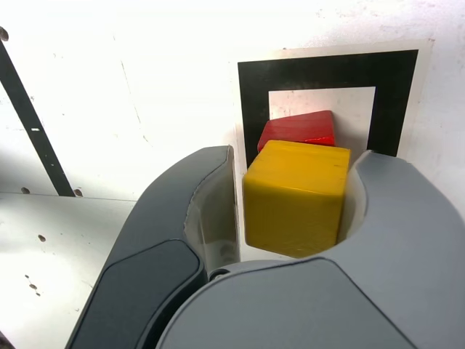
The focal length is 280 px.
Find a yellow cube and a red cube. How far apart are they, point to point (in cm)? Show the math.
Yellow cube: at (294, 195), depth ≈ 11.0 cm
Red cube: at (297, 129), depth ≈ 16.1 cm
Offset in the image plane ≈ 3.7 cm
Depth offset = 16.1 - 11.0 = 5.1 cm
Straight-line distance = sqrt(offset in the image plane^2 + depth offset^2) = sqrt(3.7^2 + 5.1^2) = 6.3 cm
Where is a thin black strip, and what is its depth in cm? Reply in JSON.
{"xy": [25, 115], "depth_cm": 23.2}
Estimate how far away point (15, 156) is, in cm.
26.0
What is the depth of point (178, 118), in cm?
20.1
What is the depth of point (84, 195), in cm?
26.5
